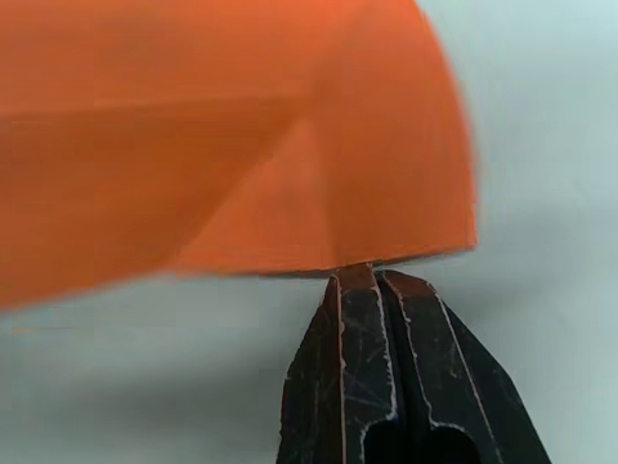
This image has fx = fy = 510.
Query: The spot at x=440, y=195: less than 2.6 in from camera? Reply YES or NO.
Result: NO
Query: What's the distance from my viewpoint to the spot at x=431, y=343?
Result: approximately 2.7 in
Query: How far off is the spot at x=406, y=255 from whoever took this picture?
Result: approximately 4.0 in
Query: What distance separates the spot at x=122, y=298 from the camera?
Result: approximately 3.6 in
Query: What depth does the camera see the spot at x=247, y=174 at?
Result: approximately 4.0 in
